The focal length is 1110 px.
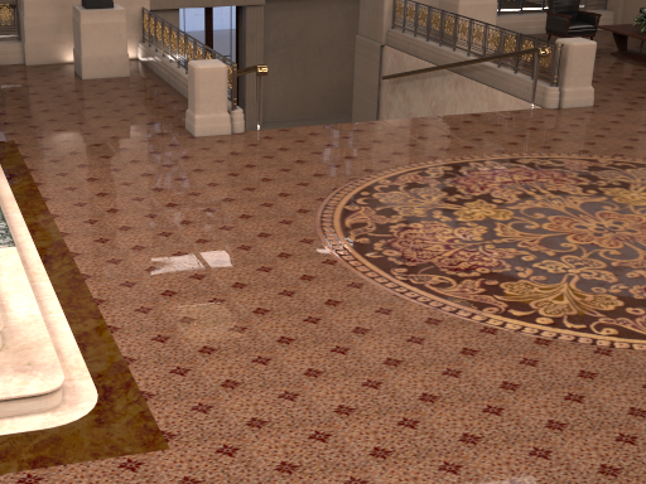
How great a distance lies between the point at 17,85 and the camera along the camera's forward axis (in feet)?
51.3

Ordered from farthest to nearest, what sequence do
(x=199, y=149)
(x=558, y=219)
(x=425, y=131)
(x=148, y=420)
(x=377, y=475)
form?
(x=425, y=131) → (x=199, y=149) → (x=558, y=219) → (x=148, y=420) → (x=377, y=475)

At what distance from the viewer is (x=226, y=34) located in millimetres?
25484

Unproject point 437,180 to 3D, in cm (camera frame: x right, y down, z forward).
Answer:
(115, -61, 1160)

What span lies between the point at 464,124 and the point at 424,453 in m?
8.04

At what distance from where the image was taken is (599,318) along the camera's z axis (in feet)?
27.4

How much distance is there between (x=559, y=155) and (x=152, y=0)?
13.7m

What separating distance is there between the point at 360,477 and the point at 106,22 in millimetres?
11304

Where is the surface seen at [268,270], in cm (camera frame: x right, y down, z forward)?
(-45, 23, 904)

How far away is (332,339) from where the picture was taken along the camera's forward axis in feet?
25.6

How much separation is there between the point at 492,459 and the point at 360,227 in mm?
4092

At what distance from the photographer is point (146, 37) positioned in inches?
691

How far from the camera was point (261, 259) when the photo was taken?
30.5 feet

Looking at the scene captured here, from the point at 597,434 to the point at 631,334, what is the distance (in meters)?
1.59

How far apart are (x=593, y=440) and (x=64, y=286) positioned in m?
4.17

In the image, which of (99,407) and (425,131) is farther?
(425,131)

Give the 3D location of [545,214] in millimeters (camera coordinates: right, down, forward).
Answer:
(2047, -237, 10622)

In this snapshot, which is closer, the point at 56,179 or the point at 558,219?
the point at 558,219

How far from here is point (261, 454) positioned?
247 inches

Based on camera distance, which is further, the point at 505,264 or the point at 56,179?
the point at 56,179

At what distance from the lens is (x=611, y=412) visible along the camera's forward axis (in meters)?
6.93

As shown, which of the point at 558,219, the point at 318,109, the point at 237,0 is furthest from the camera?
the point at 318,109

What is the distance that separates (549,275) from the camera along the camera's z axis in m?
9.14
